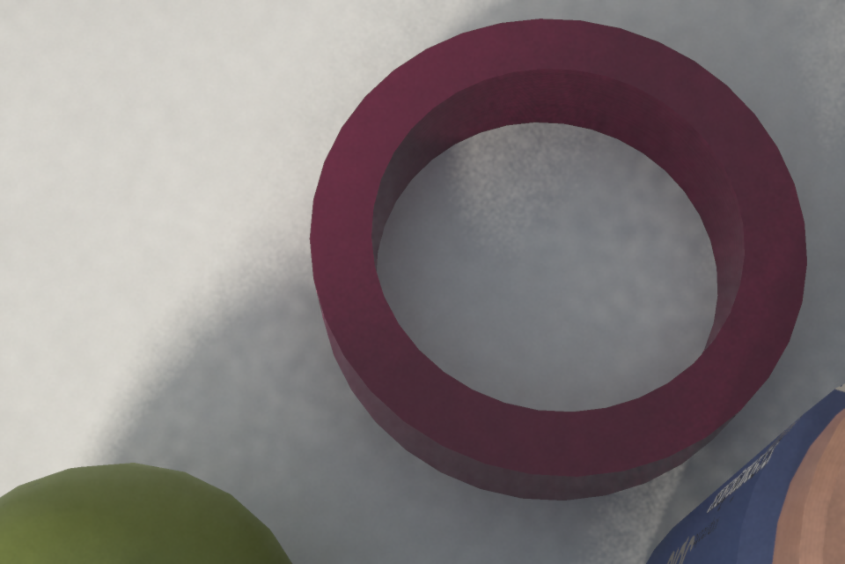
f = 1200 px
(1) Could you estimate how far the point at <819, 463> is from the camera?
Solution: 0.136 m
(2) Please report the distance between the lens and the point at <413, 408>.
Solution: 0.231 m
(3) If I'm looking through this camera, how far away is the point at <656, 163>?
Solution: 0.276 m
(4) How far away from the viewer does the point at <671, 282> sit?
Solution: 0.266 m
